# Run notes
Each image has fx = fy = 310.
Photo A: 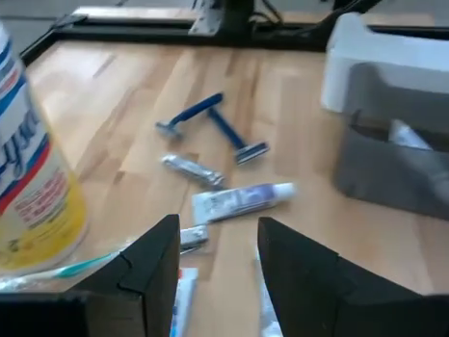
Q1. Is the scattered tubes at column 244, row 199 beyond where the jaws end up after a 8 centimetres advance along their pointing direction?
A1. yes

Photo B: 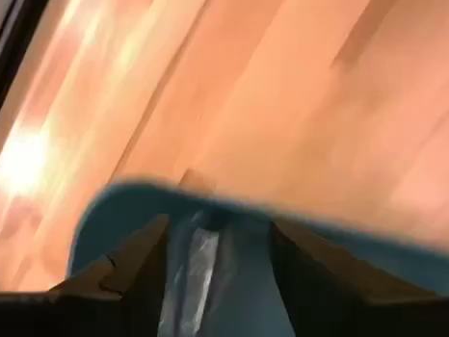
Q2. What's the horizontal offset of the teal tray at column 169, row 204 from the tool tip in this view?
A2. left 2.4 centimetres

